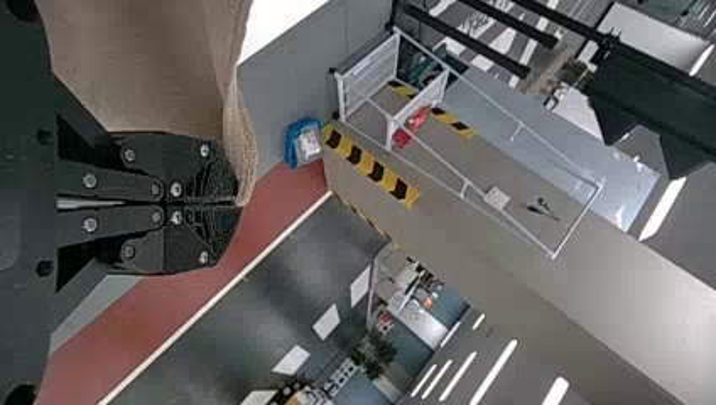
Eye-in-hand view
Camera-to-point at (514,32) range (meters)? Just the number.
4.58
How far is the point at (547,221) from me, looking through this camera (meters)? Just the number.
2.15
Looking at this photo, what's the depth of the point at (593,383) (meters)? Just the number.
2.22
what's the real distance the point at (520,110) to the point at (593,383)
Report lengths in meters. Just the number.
1.85
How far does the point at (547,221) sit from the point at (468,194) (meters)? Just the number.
0.48
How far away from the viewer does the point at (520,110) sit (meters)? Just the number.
2.66
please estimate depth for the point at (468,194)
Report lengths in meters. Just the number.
2.26
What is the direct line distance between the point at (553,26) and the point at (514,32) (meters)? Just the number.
1.91
